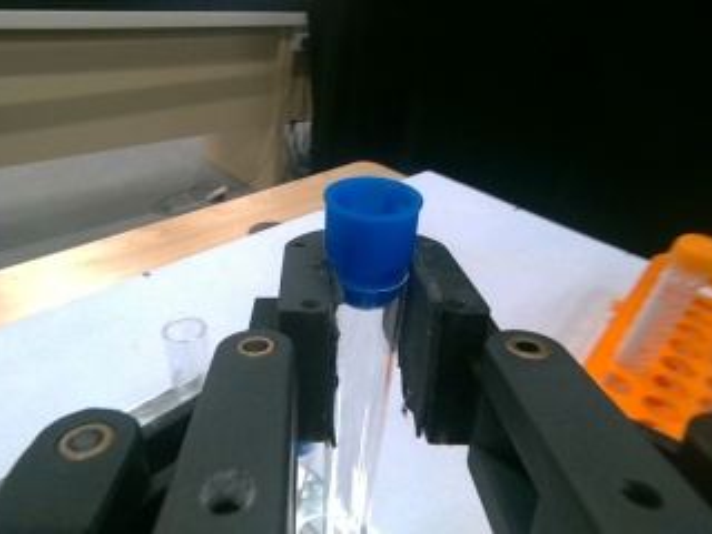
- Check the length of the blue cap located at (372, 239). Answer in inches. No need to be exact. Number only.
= 1
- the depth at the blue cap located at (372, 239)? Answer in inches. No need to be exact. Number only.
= 4
